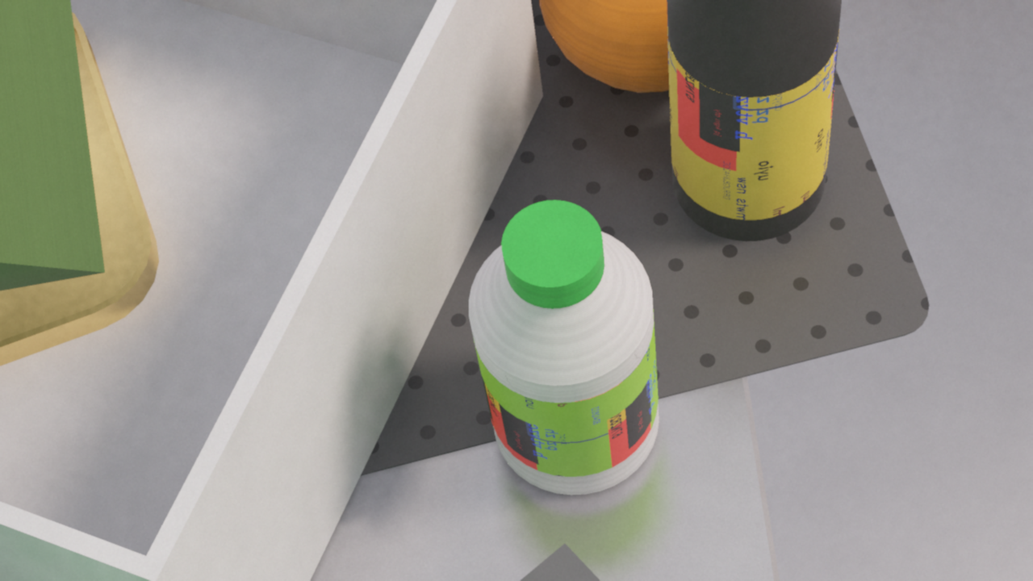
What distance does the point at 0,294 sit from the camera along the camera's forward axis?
2.394ft

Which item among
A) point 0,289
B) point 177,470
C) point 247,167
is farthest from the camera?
point 247,167

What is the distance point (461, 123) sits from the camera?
0.676 meters

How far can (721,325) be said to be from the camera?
704 millimetres

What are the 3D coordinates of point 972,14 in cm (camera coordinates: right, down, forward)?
(41.9, -25.3, 182.9)

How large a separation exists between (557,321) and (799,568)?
1028 millimetres

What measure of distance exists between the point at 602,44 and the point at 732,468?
0.158 meters

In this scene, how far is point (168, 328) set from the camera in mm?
720

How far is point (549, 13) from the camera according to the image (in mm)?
723

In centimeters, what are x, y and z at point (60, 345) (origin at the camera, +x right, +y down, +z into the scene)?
(-16.5, 2.0, 72.0)

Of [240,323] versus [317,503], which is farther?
[240,323]

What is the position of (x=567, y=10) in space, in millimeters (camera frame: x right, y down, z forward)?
(18, -100, 712)

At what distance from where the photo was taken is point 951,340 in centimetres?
166.6

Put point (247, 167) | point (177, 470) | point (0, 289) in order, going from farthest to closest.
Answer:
point (247, 167)
point (177, 470)
point (0, 289)

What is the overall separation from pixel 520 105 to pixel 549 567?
0.187m

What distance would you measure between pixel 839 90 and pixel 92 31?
294mm

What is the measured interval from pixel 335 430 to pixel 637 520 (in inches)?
4.24

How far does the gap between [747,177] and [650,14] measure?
0.224 ft

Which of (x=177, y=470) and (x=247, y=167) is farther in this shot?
(x=247, y=167)

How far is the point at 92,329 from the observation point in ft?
2.362

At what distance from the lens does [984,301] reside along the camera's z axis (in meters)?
1.682

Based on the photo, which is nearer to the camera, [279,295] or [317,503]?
[317,503]

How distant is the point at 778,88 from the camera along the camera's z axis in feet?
2.096
